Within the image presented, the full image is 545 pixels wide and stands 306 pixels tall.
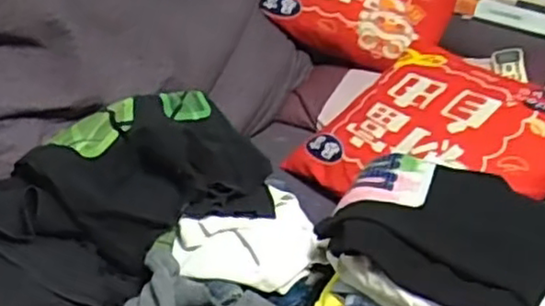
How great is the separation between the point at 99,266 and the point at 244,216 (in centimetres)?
20.3

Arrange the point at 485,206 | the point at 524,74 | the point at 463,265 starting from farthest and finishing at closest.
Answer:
the point at 524,74 > the point at 485,206 > the point at 463,265

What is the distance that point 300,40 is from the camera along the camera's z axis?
130.8 centimetres

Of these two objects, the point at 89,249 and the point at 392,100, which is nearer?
the point at 89,249

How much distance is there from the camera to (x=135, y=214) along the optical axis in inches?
32.22

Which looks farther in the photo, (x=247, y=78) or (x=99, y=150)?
(x=247, y=78)

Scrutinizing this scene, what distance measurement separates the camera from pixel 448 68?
1128mm

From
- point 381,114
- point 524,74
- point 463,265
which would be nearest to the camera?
point 463,265

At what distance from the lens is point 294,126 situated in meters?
1.271

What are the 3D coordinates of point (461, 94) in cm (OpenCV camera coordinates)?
(28.4, -8.9, 106.5)

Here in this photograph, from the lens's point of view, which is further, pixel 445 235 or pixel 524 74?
pixel 524 74

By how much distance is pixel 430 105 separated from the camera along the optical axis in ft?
3.516

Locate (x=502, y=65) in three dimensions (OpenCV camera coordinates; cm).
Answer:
(39.4, -15.1, 122.1)

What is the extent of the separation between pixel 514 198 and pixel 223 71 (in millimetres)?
539

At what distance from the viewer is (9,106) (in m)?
0.872

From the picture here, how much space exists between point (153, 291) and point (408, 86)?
22.65 inches

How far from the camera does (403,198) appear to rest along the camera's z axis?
2.702 feet

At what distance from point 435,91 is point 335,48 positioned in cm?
27.8

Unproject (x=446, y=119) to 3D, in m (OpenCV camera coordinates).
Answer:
(0.255, -0.051, 1.042)

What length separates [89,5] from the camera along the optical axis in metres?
0.968

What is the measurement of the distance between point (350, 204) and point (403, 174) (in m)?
0.087

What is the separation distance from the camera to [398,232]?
76.1cm

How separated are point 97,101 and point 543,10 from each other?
2.782ft
